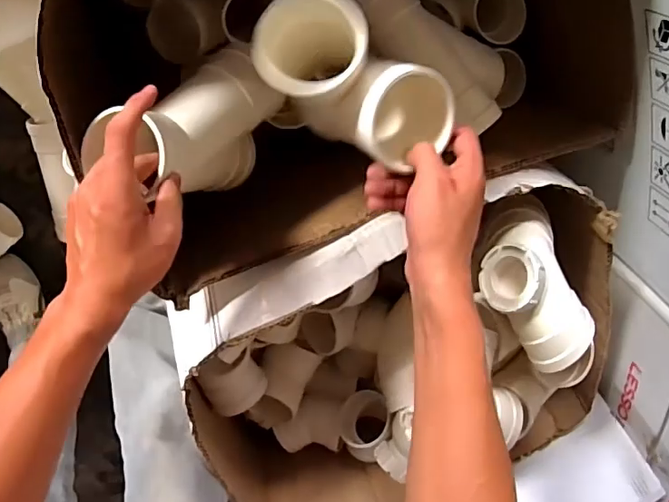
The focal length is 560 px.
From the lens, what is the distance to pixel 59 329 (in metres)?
0.34

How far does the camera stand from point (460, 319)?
1.289 ft

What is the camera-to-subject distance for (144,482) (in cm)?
53.2

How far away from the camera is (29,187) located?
77.5cm

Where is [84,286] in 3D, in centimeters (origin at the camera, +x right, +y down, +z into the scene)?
(-17.1, 2.5, 35.5)

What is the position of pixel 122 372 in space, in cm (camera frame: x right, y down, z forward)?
(-27.5, 16.3, 68.7)

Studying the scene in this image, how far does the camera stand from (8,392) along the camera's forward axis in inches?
12.04

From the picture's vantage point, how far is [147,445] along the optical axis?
0.57m

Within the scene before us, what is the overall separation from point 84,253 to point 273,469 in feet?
1.86

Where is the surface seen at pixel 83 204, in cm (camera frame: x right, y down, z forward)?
(-17.5, -3.4, 36.2)

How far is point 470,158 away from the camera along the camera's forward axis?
427mm

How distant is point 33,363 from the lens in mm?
321

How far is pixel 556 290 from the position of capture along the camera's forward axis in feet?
1.77
